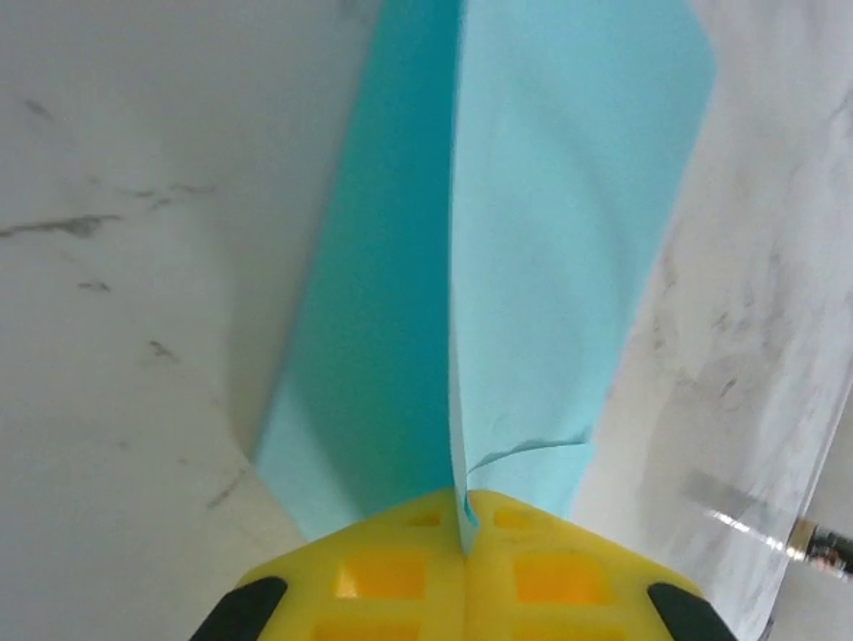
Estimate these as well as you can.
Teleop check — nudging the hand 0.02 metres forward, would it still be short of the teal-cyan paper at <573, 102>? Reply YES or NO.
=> YES
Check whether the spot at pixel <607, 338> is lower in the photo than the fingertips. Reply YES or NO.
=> NO
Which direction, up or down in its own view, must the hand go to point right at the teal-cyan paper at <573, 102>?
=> up
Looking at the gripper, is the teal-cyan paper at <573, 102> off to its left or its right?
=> right
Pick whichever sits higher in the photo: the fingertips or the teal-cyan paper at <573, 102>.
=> the teal-cyan paper at <573, 102>
